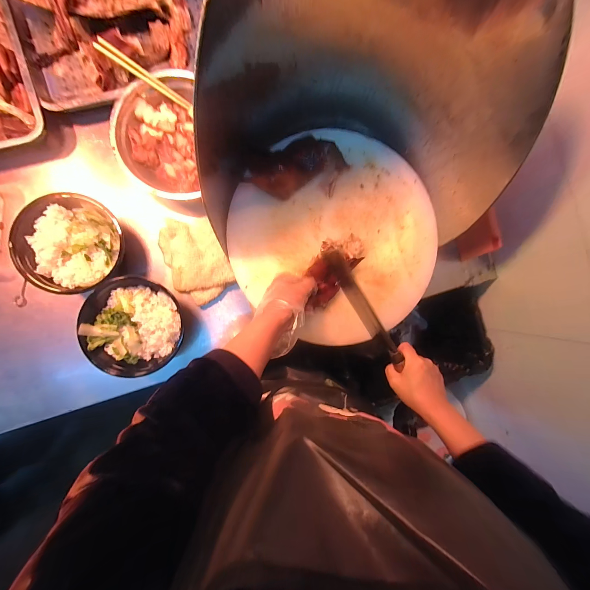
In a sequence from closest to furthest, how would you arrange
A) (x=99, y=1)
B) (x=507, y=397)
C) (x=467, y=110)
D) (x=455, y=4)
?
(x=455, y=4)
(x=467, y=110)
(x=99, y=1)
(x=507, y=397)

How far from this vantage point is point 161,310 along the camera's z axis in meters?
0.477

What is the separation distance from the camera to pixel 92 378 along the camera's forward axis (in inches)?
20.93

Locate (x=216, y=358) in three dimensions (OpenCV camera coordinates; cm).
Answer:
(-8.9, 7.2, 29.2)

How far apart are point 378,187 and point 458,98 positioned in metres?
0.171

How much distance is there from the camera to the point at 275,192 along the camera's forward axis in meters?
0.460

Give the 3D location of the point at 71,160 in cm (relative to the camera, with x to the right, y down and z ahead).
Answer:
(-46.7, -28.0, 53.7)

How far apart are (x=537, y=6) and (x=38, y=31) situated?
766mm

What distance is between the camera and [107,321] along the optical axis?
45.3 centimetres

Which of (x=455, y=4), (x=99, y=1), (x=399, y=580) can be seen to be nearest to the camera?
(x=399, y=580)

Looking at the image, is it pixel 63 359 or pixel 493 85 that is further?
pixel 63 359

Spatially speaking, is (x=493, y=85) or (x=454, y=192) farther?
(x=454, y=192)

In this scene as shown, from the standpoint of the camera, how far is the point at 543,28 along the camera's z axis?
26.2 centimetres

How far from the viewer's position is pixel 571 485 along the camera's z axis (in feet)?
2.006

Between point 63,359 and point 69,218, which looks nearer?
point 69,218

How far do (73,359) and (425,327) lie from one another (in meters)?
0.960

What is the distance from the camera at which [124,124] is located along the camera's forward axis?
0.461 m

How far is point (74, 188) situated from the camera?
564mm

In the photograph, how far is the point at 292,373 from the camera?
607 mm

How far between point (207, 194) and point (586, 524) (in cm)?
59.5

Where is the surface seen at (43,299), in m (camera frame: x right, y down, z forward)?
(-0.492, 0.009, 0.502)

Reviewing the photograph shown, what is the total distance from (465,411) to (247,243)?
93.8 cm

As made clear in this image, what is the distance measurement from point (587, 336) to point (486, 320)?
0.266 metres
